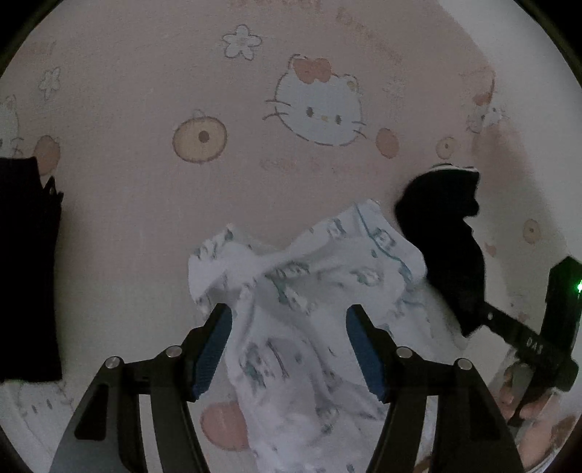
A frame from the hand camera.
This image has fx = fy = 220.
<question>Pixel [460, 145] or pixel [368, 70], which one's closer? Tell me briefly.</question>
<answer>I'd say pixel [368, 70].</answer>
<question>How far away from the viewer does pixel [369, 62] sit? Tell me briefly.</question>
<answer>26.6 centimeters or so.</answer>
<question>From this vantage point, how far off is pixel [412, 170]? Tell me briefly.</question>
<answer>Estimated at 39.2 centimeters.</answer>
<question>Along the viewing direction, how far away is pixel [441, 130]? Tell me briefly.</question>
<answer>Maybe 37.9 centimeters.</answer>
